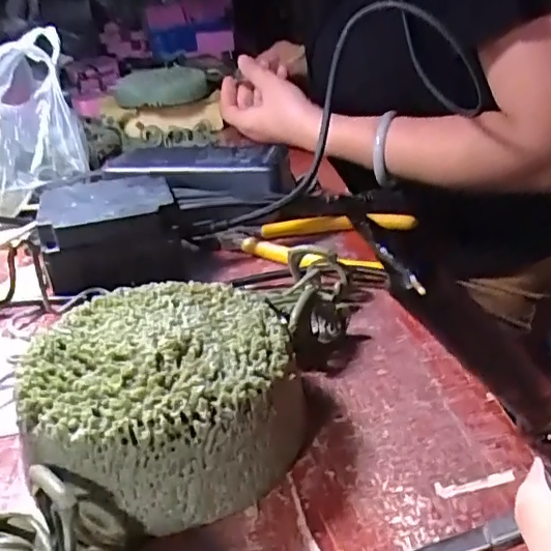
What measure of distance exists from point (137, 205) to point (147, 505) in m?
0.196

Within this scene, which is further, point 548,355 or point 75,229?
point 548,355

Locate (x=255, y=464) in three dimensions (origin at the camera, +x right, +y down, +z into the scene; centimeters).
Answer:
(-0.7, 6.5, 20.3)

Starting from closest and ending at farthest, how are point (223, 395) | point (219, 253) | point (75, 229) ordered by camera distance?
1. point (223, 395)
2. point (75, 229)
3. point (219, 253)

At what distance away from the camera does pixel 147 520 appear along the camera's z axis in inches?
7.60

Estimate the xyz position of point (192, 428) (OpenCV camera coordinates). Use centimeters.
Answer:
(-2.7, 4.9, 18.9)

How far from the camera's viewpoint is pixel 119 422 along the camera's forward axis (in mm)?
187

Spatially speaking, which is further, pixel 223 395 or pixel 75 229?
pixel 75 229

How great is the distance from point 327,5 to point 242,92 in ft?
0.402

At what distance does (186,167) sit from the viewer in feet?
1.347

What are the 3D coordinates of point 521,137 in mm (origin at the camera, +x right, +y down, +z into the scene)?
(203, -114, 485)

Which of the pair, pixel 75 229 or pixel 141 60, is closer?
pixel 75 229

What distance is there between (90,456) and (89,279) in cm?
17.2

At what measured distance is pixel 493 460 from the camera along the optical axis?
21.6cm

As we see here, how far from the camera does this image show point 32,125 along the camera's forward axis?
0.464 m

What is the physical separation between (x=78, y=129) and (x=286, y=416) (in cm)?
36.8

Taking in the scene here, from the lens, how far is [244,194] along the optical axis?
382 mm

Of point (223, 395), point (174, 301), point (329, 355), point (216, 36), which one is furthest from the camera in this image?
point (216, 36)

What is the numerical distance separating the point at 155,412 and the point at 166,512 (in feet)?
0.113

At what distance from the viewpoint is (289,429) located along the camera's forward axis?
0.221m

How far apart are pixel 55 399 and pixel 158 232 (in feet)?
0.512

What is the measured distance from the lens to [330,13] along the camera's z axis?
0.585 metres

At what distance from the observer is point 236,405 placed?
19.5 centimetres
